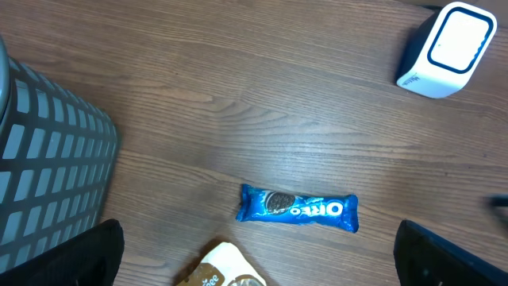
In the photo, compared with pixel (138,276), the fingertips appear higher.
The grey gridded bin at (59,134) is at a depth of 24 cm.
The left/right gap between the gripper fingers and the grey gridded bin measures 18 cm left.
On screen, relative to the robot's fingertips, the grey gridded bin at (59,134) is higher.
